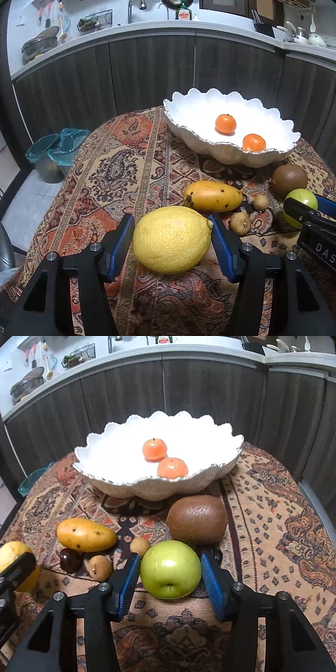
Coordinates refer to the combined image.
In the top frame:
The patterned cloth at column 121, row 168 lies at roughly 24.7 centimetres from the camera.
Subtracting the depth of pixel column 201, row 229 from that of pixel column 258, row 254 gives -3.4 centimetres.
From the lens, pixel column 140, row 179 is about 23.0 centimetres away.
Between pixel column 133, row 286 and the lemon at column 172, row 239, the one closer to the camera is the lemon at column 172, row 239.
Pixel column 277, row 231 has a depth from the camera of 15.9 centimetres.
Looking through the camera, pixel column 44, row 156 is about 74.2 centimetres away.
